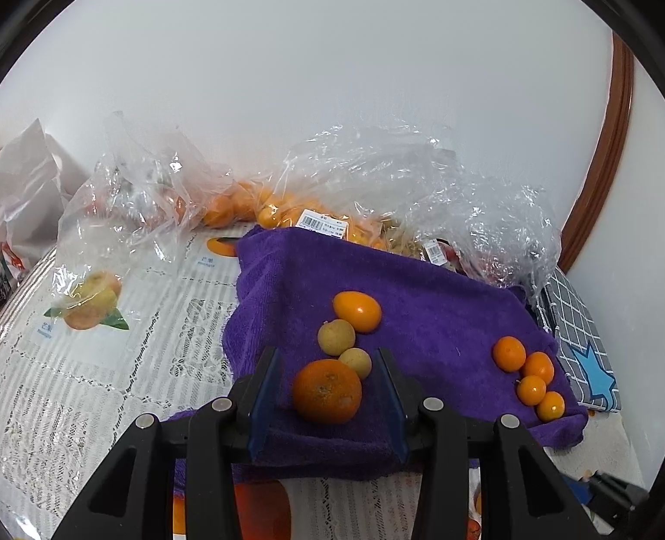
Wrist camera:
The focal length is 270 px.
[request] Given pixel x=154, y=273 and the towel seen at x=436, y=315, return the one farther from the camera.
[reply] The towel seen at x=436, y=315
[request] Is pixel x=359, y=174 nearer to the camera than the orange seen at x=327, y=391, or the other way round?
[reply] The orange seen at x=327, y=391
[request] Which is the closer of the two, pixel x=156, y=411 or pixel x=534, y=261?
[reply] Pixel x=156, y=411
[request] Looking at this photo, would you say pixel x=277, y=148 is nearer to the camera than pixel x=439, y=305? Reply YES or NO.
[reply] NO
[request] For the log: distance between the orange seen at x=327, y=391 and the towel seen at x=436, y=315? Roughly is fine. Write numbers in words.
[reply] Eighteen centimetres
[request] If I'm looking through this camera, how far away is pixel x=546, y=329? Roughly is fine. Write numbers in words.
[reply] Thirty centimetres
